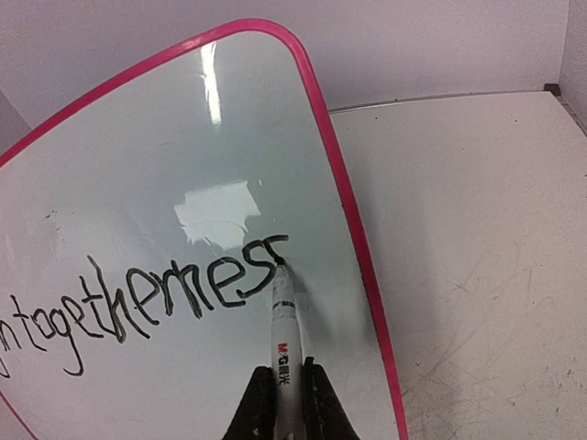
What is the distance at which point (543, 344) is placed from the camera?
0.630 ft

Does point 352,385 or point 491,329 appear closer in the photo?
point 352,385

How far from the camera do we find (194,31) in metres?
0.424

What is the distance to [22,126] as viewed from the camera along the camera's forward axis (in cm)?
59.6

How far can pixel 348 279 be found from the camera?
0.453ft

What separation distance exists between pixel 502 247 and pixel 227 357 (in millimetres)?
266

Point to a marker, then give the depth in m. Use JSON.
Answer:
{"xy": [282, 322], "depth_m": 0.105}

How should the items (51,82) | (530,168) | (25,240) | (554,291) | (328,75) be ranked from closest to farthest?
1. (25,240)
2. (554,291)
3. (530,168)
4. (328,75)
5. (51,82)

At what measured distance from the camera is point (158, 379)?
159 mm

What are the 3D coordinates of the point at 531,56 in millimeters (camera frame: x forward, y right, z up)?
(353, 392, 267)

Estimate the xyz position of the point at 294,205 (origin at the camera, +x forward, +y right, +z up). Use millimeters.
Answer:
(132, 3, 7)

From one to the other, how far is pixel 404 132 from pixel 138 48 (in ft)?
1.500

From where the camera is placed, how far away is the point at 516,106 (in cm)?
35.9

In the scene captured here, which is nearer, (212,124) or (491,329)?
(212,124)

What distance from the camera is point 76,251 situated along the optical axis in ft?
0.471

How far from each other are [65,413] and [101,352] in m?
0.106

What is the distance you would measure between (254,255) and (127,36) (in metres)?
0.514

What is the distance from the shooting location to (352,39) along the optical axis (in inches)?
16.19
